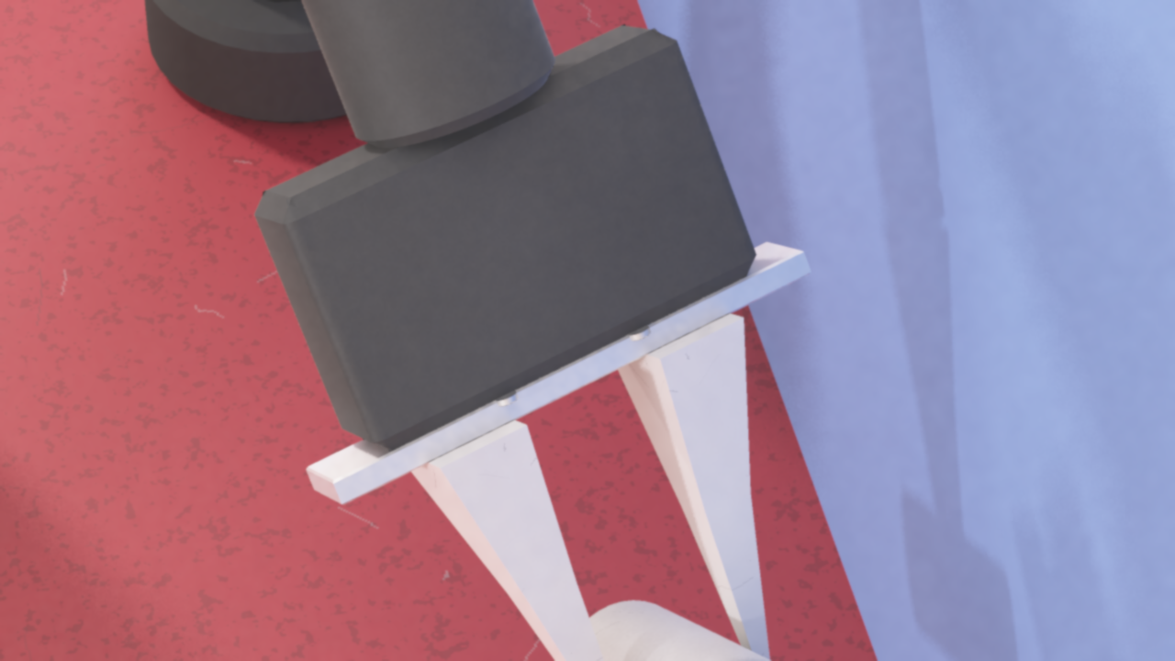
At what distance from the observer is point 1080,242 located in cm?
78.1

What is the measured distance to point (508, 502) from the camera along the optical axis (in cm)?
83.9

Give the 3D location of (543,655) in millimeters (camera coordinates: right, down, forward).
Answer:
(-12, 86, 1020)

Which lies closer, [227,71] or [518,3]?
[518,3]

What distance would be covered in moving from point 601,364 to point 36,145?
0.37 meters

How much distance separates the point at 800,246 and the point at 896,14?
0.487 ft

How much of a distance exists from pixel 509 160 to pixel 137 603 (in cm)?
25.4

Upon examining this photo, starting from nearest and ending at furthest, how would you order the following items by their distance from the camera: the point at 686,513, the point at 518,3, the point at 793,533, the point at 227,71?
1. the point at 518,3
2. the point at 686,513
3. the point at 793,533
4. the point at 227,71

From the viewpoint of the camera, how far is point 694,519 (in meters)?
0.87

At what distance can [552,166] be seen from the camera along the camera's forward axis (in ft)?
2.73

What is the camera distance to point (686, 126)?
2.768 feet

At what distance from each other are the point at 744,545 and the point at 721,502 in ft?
0.04

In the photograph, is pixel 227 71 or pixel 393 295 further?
pixel 227 71

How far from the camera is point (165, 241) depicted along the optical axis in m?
1.14

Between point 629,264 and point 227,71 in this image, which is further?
point 227,71

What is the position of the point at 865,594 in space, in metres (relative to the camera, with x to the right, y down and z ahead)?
(0.074, 0.070, 1.023)

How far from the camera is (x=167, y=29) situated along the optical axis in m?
1.17

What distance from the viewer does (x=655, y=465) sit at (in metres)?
1.07

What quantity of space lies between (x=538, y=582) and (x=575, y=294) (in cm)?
6.5

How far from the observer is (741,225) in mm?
852

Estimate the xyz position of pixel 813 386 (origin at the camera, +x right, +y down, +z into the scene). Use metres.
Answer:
(0.062, 0.015, 1.049)

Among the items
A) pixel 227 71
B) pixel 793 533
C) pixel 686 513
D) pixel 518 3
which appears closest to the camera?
pixel 518 3

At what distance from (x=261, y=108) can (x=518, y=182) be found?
1.153 feet
